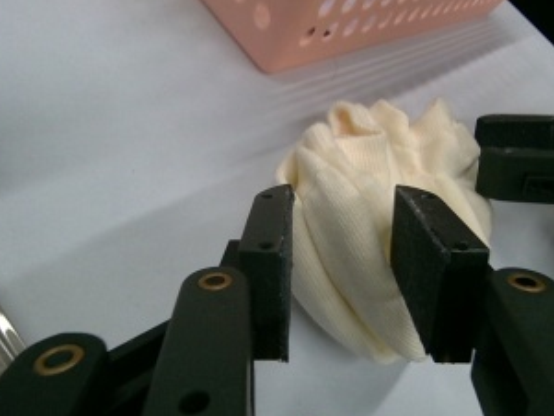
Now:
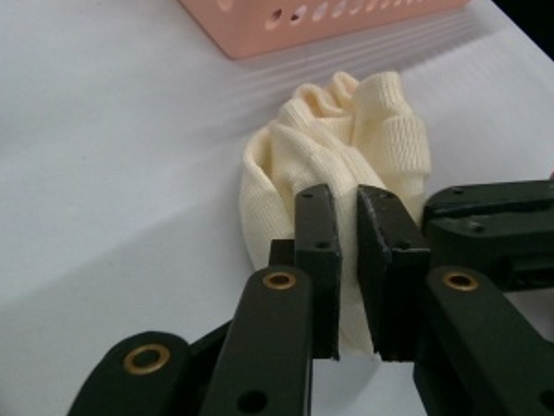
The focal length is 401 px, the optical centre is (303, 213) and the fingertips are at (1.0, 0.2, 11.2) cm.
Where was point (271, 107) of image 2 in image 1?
[302, 122]
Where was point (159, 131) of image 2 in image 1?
[198, 146]
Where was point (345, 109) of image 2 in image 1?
[378, 126]
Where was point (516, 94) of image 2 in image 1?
[539, 103]
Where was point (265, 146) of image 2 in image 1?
[294, 165]
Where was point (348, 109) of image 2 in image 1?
[382, 126]
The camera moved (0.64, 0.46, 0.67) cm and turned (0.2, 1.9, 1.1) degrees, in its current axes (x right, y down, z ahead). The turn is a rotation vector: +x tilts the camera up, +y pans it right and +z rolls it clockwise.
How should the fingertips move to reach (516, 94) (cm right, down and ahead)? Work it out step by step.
In image 1: (539, 103)
Lens distortion: small
Corrected for the turn = (539, 103) rotated by (-0.2, -1.9, -1.1) degrees = (519, 102)
Shift in y = 102 - 94 = 8 px, too small to triangulate
Estimated depth ≈ 29.4 cm
Right of the camera = (x - centre x) × depth / focal length = (516 - 303) × 29.4 / 401 = 15.6 cm
Down from the camera = (y - centre y) × depth / focal length = (94 - 213) × 29.4 / 401 = -8.7 cm
Offset = (right, down, depth) - fingertips = (15.6, -8.7, 29.4) - (1.0, 0.2, 11.2) = (14.6, -8.9, 18.2) cm
Between the fingers? no
